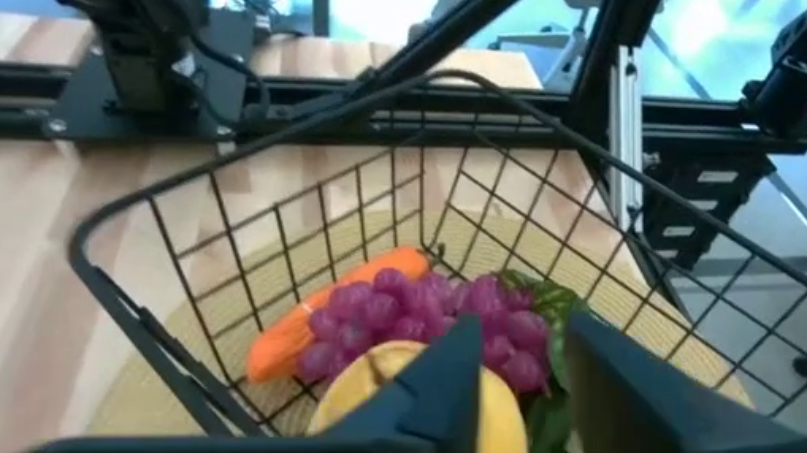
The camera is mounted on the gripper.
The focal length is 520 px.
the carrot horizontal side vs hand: Left.
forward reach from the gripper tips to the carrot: 13.2 centimetres.
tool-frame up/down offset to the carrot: Down by 8.4 centimetres.
